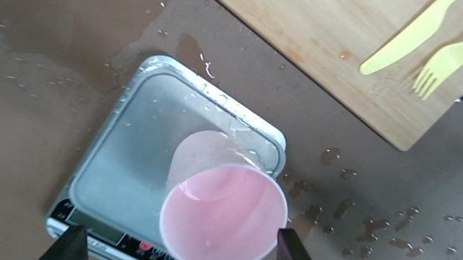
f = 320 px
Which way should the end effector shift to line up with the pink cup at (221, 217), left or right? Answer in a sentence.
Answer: To line up with the pink cup at (221, 217), the gripper must shift right.
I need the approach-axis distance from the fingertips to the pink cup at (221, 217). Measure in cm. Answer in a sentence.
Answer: The remaining forward travel before the fingers are even with the pink cup at (221, 217) is 8.5 centimeters.
